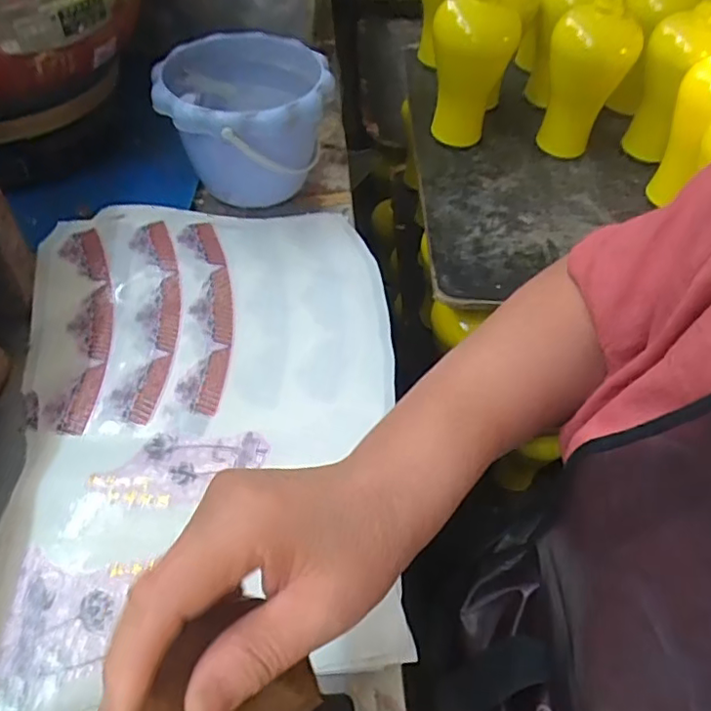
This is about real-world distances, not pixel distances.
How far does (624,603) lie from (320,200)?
18.92 inches

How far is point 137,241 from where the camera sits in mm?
532

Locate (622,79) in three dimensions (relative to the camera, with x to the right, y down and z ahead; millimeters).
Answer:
(341, -352, 753)

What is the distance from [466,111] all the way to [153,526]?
2.488ft

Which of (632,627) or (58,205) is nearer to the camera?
(632,627)

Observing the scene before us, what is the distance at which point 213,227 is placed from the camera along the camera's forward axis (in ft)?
1.830

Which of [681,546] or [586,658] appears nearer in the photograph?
[681,546]

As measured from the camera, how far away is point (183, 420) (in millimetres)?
433

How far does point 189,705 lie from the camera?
0.202m

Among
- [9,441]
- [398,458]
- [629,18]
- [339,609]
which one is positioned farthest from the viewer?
[629,18]

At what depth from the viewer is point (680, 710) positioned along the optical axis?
0.643 feet

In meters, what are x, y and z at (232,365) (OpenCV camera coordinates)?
(-0.095, 0.008, 0.467)

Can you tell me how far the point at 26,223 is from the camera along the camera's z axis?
1.829ft

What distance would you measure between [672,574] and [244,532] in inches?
5.90

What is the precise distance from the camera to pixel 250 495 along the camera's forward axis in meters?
0.221

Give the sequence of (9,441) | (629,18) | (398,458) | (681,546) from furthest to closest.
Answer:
(629,18) > (9,441) > (398,458) > (681,546)

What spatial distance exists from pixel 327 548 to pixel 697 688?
0.430 feet

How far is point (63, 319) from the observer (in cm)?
49.1

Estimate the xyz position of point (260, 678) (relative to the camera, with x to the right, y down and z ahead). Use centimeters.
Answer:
(-3.3, 11.4, 21.3)

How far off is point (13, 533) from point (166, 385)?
0.134m

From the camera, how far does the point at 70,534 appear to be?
37.6 centimetres

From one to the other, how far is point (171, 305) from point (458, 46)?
0.477m

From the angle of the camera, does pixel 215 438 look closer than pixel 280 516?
No
